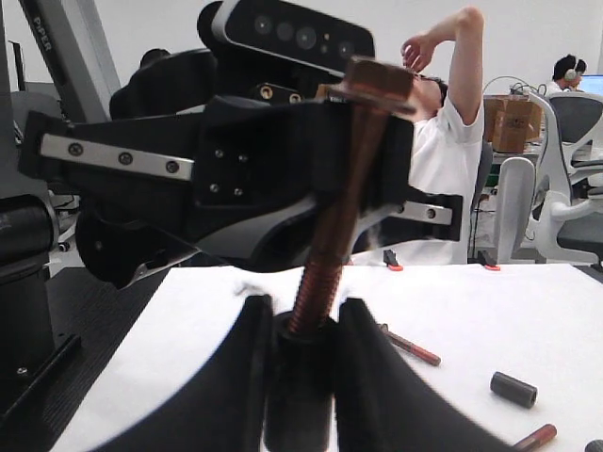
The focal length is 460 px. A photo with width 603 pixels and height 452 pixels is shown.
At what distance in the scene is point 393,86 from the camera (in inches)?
3.70

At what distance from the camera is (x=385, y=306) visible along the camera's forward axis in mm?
550

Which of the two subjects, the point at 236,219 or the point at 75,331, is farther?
the point at 75,331

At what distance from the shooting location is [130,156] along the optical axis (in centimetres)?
14.6

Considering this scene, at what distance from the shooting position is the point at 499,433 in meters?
0.350

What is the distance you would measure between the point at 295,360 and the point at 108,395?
0.358m

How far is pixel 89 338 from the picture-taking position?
48.5 cm

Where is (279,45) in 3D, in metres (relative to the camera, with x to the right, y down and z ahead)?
(-0.012, -0.068, 0.195)

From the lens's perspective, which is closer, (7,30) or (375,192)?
(375,192)

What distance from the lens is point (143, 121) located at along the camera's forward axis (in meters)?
0.152

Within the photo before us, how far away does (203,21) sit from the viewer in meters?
0.199

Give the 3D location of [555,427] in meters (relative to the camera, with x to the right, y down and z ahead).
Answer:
(0.185, 0.166, 0.346)

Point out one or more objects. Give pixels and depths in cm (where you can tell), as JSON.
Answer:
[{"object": "copper-coloured hex-head bolt", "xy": [339, 217], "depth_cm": 10.1}, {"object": "black cylindrical sleeve", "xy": [299, 395]}]

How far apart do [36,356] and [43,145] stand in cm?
35.8

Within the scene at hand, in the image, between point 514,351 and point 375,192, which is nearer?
point 375,192

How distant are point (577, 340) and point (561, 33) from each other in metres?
3.900

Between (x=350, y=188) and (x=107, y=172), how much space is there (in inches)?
3.45

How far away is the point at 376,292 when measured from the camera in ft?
1.927
